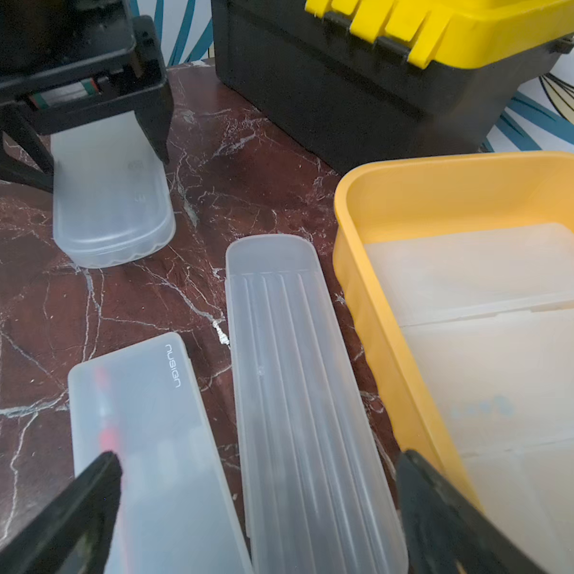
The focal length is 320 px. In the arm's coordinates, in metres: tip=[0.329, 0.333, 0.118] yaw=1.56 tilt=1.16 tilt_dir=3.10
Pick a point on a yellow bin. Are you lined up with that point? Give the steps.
Yellow bin: at (435, 196)
Going straight down, the gripper lands at: (242, 509)
Gap right in the image ~ 0.148 m
Gap up in the image ~ 0.201 m
Image right, in the arm's axes = (cos(yaw), sin(yaw)) = (cos(1.56), sin(1.56)) = (0.011, 1.000)
Image up, in the arm's axes = (-sin(yaw), cos(yaw)) = (-1.000, 0.011)
Move = gap right * image right + gap up * image up = 0.148 * (0.011, 1.000) + 0.201 * (-1.000, 0.011) = (-0.199, 0.150) m
New position = tip + move = (0.329, 0.333) + (-0.199, 0.150) = (0.130, 0.483) m
Length of the move = sqrt((-0.199)**2 + 0.150**2) = 0.249 m
Lined up (within 0.02 m)? 0.249 >= 0.02, so no
